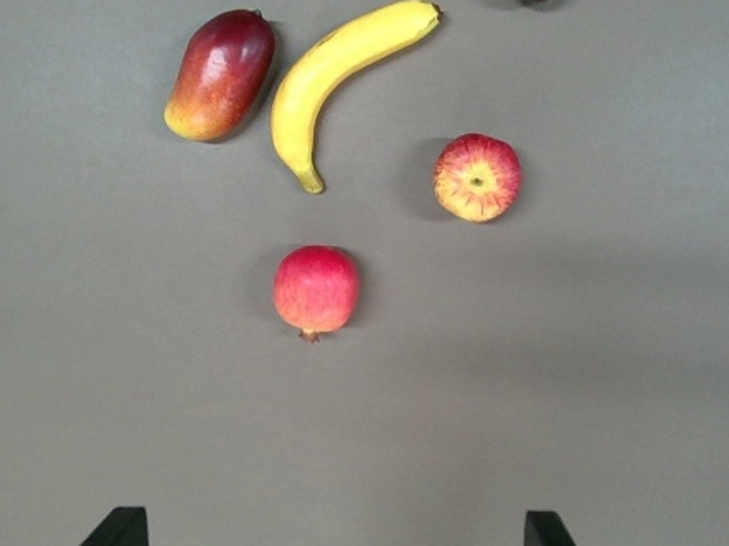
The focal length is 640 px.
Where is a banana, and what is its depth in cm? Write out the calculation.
Pixel: (395, 27)
Edge pixels: (284, 161), (393, 4)
Span in the image = sqrt((393 - 284)**2 + (161 - 4)**2) = 191 px
Real span ~ 16.1 cm
Distance = focal length * real span / span in the image = 640 * 16.1 / 191 = 53.9 cm
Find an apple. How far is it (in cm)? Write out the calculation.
Pixel: (479, 167)
Edge pixels: (436, 164), (519, 192)
Span in the image = sqrt((519 - 436)**2 + (192 - 164)**2) = 88 px
Real span ~ 7.3 cm
Distance = focal length * real span / span in the image = 640 * 7.3 / 88 = 53.1 cm
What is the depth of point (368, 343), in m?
0.627
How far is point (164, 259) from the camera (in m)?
0.617
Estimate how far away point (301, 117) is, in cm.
55.0
